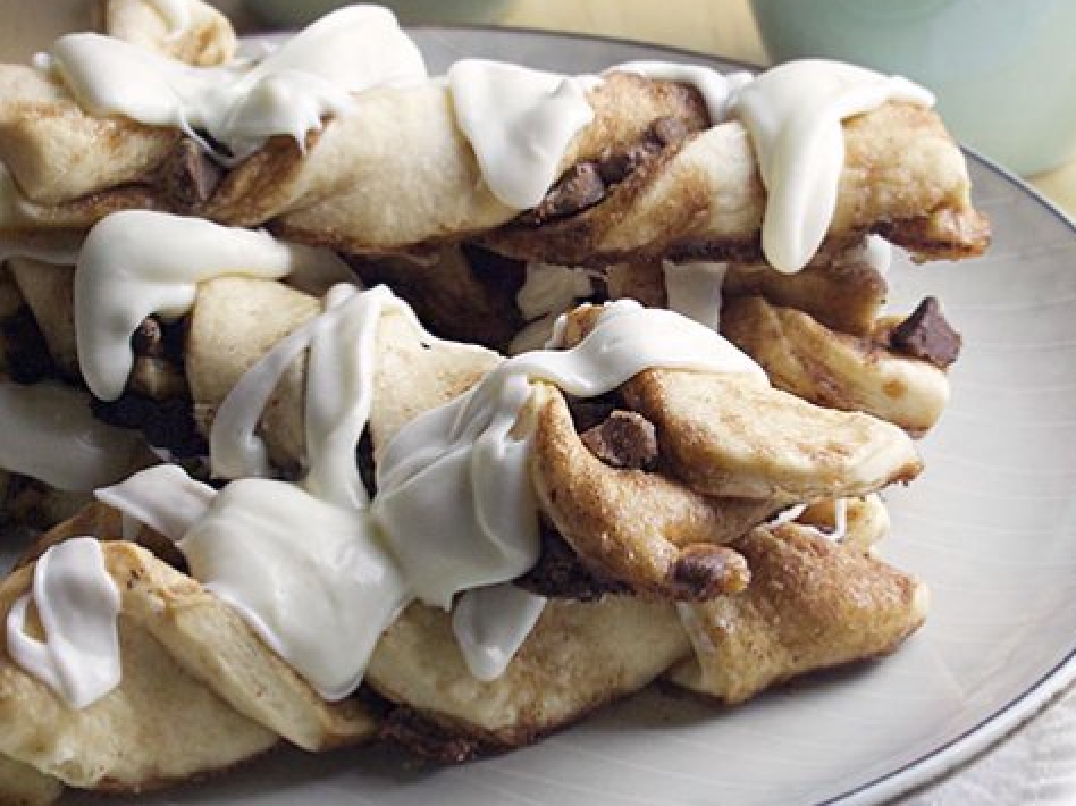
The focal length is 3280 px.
Query: real length of the chocolate chunk at (564, 573), in cm? Answer in a sentence.
Result: Tip to tip, the chocolate chunk at (564, 573) measures about 1.4 centimeters.
Query: What's the 3D distance the white icing drizzle at (423, 514) to the chocolate chunk at (564, 573), in cm? Answer in a sentence.
Result: A string stretched from the white icing drizzle at (423, 514) to the chocolate chunk at (564, 573) would measure 2.2 centimeters.
Query: What is the distance between the camera and the chocolate chunk at (564, 573), in cm? Answer in a sentence.
Result: Measured from the camera, the chocolate chunk at (564, 573) is 47.9 centimeters away.
